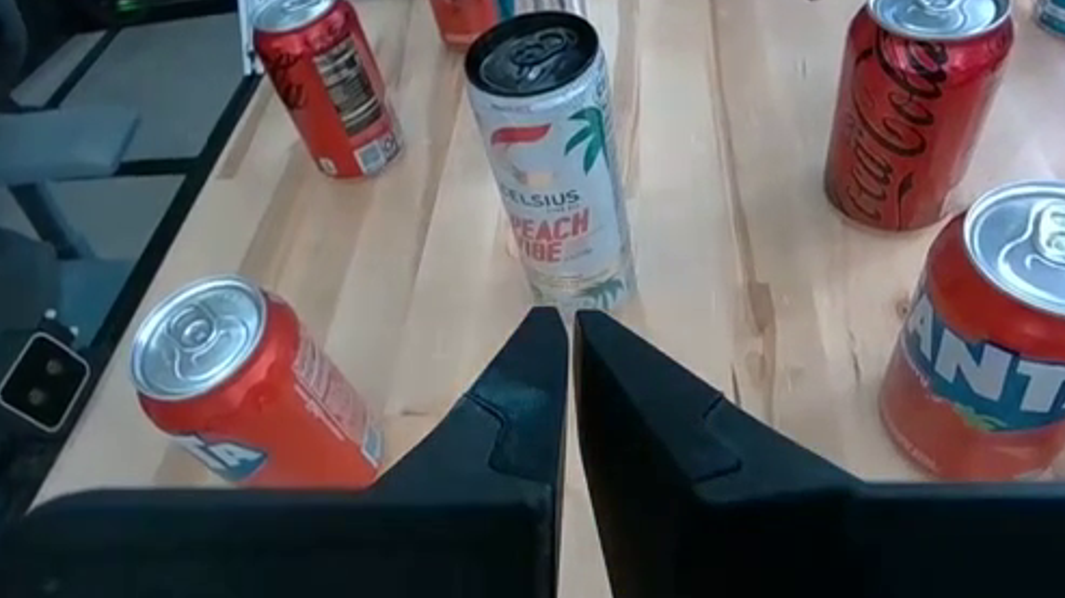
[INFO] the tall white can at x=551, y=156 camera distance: 0.283 m
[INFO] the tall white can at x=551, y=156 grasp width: 0.051 m
